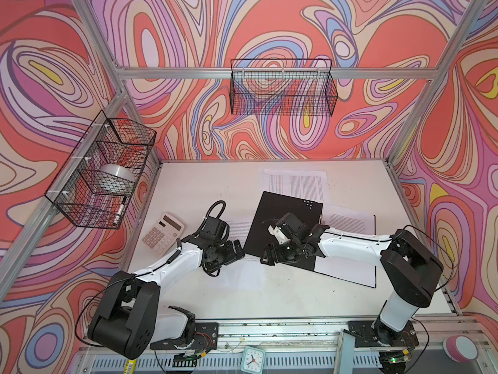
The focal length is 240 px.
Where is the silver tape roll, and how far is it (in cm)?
(118, 178), 70.8 cm
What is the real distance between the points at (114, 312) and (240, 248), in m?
0.428
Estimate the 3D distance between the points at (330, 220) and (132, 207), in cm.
83.9
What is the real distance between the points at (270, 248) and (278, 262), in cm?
5.1
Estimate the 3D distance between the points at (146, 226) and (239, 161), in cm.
53.8
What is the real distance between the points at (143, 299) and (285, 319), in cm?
51.2
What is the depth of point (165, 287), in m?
0.495
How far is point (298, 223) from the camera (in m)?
0.721
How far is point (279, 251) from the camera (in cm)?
78.5
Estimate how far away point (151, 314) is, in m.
0.437
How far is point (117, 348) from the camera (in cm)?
41.0
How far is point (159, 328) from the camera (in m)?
0.528
